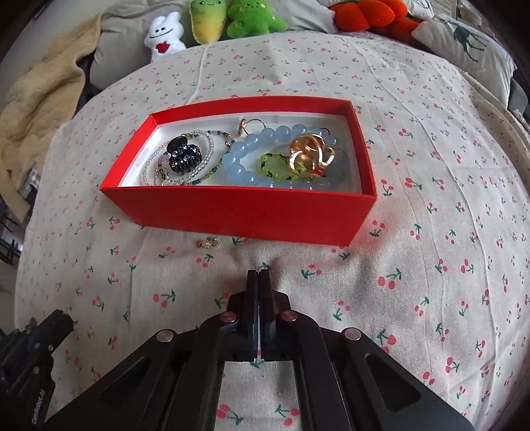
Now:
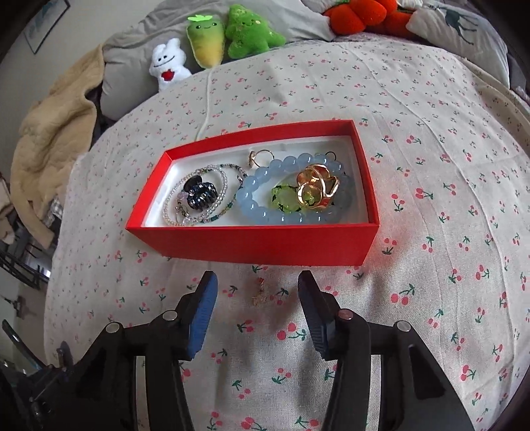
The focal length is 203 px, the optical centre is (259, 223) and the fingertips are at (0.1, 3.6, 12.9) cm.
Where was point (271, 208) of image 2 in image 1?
[259, 175]
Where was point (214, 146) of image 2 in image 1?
[203, 112]
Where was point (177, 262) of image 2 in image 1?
[151, 231]
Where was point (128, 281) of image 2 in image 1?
[98, 250]
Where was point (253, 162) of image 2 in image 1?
[243, 130]
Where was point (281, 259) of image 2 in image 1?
[265, 231]
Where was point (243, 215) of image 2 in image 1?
[229, 179]
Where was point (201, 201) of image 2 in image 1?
[184, 163]
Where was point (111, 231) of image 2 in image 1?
[85, 198]
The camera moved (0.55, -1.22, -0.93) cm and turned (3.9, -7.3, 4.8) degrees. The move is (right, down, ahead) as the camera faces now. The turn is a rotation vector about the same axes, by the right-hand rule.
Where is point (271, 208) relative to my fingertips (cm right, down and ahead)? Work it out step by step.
Match in image 1: (259, 175)
Lens distortion: small
Corrected for the turn = (259, 175) rotated by (-3.9, 7.3, -4.8) degrees = (281, 188)
Shift in y = 188 − 208 = -20 px
Pixels from centre = 188 − 223 = -35 px
Depth = (focal length × move down − pixels from centre × move ahead) ÷ shift = (203 × (-1.22) − (-35) × (-0.93)) ÷ (-20) = (-247.66 − 32.55) ÷ (-20) = -280.21 ÷ (-20) = 14.0 cm
Right of the camera = (x − centre x) × depth ÷ focal length = (271 − 259) × 14.0 ÷ 203 = 0.8 cm
Down from the camera = (y − centre y) × depth ÷ focal length = (208 − 223) × 14.0 ÷ 203 = -1.0 cm
Offset = (right, down, depth) − fingertips = (0.8, -1.0, 14.0) − (0.1, 3.6, 12.9) = (0.7, -4.6, 1.1) cm
Between the fingers? no
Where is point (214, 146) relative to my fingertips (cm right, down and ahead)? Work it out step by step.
Match in image 1: (203, 112)
Lens distortion: too large to triangulate
Depth by eye ≈ 17.5 cm
Right of the camera ≈ -4.1 cm
Down from the camera ≈ -7.1 cm
Offset = (right, down, depth) − fingertips = (-4.1, -7.1, 17.5) − (0.1, 3.6, 12.9) = (-4.2, -10.7, 4.6) cm
Between the fingers? no
